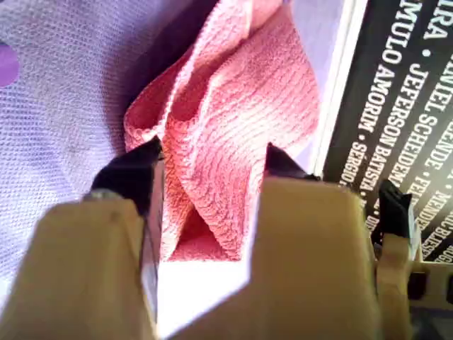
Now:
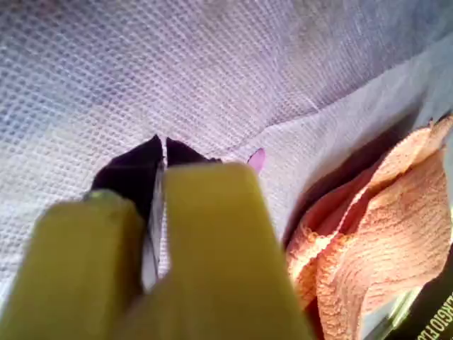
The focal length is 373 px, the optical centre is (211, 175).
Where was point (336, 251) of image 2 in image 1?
[182, 142]
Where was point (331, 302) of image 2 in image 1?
[201, 194]
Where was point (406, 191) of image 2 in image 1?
[254, 57]
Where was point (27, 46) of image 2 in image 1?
out of view
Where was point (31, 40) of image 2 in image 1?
out of view
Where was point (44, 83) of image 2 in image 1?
out of view
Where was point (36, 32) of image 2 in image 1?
out of view
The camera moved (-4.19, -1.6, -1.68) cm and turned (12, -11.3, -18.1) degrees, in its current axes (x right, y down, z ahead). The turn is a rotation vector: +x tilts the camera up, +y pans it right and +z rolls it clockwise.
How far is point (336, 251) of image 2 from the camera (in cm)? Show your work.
In image 1: (182, 142)
Lens distortion: small
Corrected for the turn = (182, 142) rotated by (-12, 11.3, 18.1) degrees = (254, 224)
Parallax in x = 254 − 336 = -82 px
Pixels from centre = 254 − 211 = 43 px
Depth = (focal length × move right − pixels from centre × move ahead) ÷ parallax = (373 × (-4.19) − 43 × (-1.68)) ÷ (-82) = (-1562.87 − (-72.24)) ÷ (-82) = -1490.63 ÷ (-82) = 18.2 cm
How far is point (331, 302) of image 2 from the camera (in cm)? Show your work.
In image 1: (201, 194)
Lens distortion: small
Corrected for the turn = (201, 194) rotated by (-12, 11.3, 18.1) degrees = (257, 282)
Parallax in x = 257 − 331 = -74 px
Pixels from centre = 257 − 211 = 46 px
Depth = (focal length × move right − pixels from centre × move ahead) ÷ parallax = (373 × (-4.19) − 46 × (-1.68)) ÷ (-74) = (-1562.87 − (-77.28)) ÷ (-74) = -1485.59 ÷ (-74) = 20.1 cm
